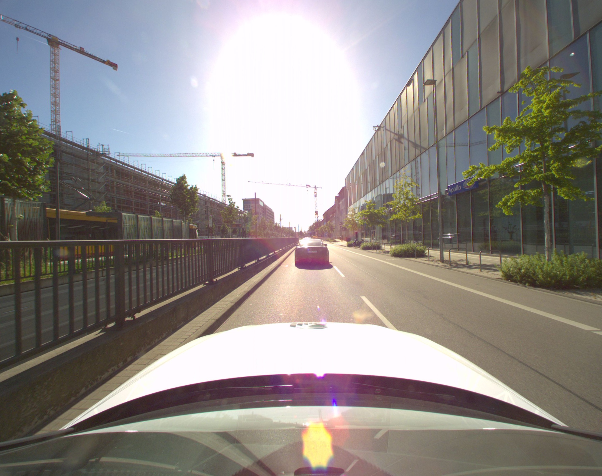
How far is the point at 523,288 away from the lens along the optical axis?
6471 millimetres

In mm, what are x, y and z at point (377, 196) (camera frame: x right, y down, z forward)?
(11323, -6219, 35285)

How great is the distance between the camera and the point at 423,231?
21.7 metres

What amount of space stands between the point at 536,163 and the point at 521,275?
3.78 meters

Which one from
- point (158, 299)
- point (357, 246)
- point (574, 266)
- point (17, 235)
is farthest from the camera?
point (357, 246)

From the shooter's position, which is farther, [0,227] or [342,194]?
[342,194]

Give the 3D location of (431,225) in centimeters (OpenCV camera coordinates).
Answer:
(1132, -101, 2012)

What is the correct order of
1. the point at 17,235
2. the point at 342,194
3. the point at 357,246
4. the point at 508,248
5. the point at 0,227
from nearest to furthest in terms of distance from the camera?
1. the point at 17,235
2. the point at 0,227
3. the point at 508,248
4. the point at 357,246
5. the point at 342,194

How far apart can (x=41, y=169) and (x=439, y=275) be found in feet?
48.2

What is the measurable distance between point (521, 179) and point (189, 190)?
19.0 meters

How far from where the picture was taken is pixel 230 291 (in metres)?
5.79

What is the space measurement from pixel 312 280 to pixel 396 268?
4882 millimetres

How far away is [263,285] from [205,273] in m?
2.55

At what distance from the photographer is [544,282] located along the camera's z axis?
654cm

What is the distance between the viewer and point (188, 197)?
58.1 ft

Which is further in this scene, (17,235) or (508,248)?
(508,248)

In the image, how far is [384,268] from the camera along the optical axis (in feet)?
35.7

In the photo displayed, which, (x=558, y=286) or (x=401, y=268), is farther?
(x=401, y=268)

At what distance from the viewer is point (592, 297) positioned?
533 cm

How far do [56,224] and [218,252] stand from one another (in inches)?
354

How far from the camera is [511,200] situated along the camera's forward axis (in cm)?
812

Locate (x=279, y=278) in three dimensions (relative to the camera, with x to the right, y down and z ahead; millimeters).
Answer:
(-1005, 1570, 8653)

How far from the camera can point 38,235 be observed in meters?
8.84
